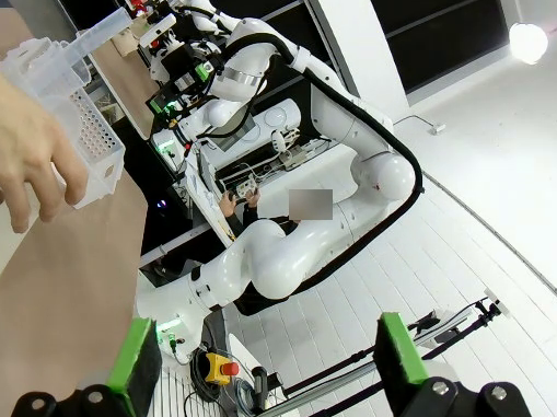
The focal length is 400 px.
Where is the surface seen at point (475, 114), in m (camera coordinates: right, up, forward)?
(2.079, 0.995, 3.764)

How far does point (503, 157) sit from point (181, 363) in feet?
10.483

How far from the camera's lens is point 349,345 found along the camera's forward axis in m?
2.578

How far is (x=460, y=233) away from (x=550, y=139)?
4.157ft

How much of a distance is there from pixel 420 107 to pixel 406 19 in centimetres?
108.8

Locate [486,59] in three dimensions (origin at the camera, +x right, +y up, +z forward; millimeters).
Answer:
(2696, 1929, 4412)

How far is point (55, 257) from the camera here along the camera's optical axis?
479 mm

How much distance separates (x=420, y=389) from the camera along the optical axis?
9.6 cm

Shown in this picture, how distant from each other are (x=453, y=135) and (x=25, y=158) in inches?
159.42

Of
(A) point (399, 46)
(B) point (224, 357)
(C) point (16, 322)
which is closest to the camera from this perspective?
(C) point (16, 322)

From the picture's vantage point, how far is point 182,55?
65.0 centimetres

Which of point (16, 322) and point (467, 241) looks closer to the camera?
point (16, 322)

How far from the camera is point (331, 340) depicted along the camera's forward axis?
8.844 ft

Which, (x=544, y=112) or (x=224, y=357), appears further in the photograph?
(x=544, y=112)

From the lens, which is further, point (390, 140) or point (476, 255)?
point (476, 255)

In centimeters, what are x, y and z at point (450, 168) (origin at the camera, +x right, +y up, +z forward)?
(156.7, 37.2, 338.6)

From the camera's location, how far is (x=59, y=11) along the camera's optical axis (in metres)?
3.531

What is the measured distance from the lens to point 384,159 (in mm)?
810

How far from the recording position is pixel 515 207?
259.9 cm

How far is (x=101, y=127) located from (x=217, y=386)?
746 mm

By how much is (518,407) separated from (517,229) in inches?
113.33

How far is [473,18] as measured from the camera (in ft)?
13.685

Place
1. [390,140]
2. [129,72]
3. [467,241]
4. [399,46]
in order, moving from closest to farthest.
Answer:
[390,140] → [129,72] → [467,241] → [399,46]
